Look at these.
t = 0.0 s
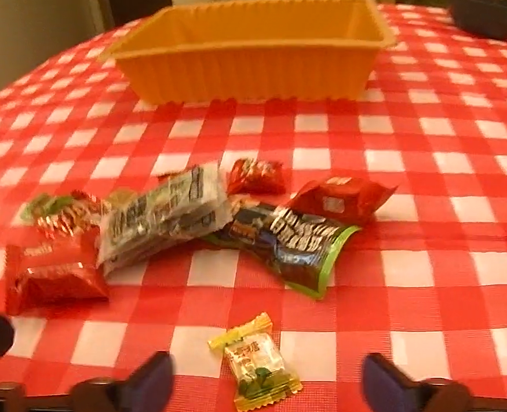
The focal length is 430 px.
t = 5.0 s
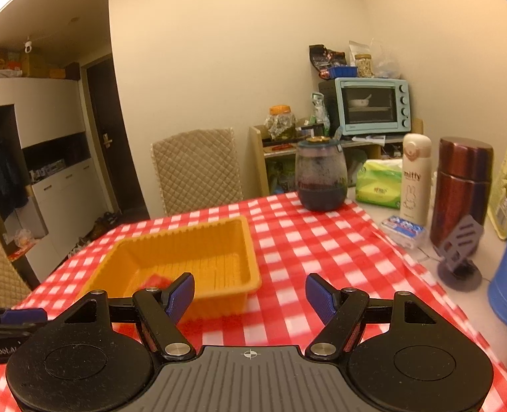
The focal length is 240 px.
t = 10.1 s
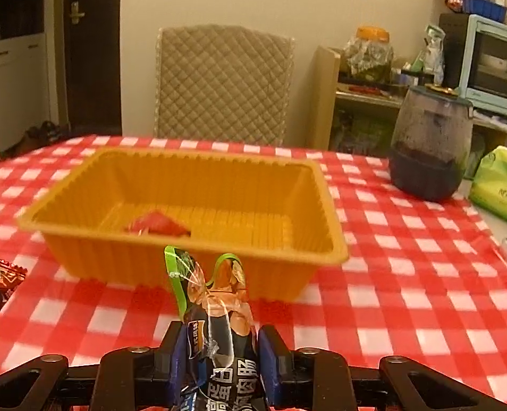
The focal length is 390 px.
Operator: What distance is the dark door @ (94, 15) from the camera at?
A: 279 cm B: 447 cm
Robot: A
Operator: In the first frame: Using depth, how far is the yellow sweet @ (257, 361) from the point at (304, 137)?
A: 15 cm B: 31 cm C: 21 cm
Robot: C
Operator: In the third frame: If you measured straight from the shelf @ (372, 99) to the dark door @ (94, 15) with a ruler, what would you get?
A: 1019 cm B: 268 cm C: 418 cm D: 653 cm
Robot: B
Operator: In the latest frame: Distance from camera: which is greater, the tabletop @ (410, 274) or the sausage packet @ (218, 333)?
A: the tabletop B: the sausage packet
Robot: A
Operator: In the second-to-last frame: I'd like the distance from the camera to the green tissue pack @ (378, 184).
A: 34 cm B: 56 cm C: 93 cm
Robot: B
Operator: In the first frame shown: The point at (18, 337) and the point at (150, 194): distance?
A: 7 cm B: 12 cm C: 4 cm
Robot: B
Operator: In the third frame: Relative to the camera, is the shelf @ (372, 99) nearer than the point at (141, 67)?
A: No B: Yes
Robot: B
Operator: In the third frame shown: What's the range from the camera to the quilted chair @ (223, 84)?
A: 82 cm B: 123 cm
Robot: B
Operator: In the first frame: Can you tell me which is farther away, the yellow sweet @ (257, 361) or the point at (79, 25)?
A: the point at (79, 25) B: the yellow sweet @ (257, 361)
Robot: A
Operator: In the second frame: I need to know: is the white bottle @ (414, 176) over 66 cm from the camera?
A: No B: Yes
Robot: A
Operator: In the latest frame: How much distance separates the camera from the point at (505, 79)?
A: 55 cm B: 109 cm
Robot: B
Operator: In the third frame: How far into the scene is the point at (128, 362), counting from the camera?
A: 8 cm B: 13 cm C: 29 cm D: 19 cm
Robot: A
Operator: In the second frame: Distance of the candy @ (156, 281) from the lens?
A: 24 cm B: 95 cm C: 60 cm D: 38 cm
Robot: D
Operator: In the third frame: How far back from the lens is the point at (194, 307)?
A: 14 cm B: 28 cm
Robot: A
